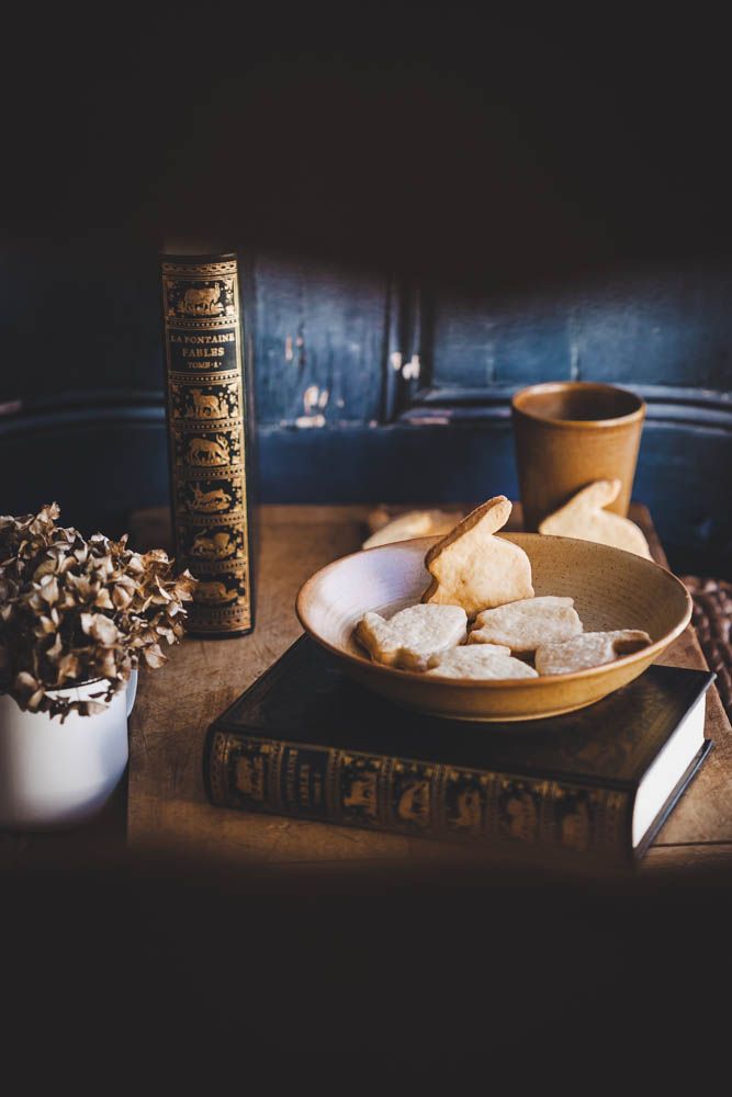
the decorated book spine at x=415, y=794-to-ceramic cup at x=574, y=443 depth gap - 0.283 meters
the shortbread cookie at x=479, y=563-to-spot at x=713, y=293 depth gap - 0.343 meters
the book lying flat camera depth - 0.935 meters
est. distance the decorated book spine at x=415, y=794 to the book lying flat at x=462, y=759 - 0.030 meters
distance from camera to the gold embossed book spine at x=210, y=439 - 1.121 meters
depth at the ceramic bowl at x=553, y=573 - 1.068 meters
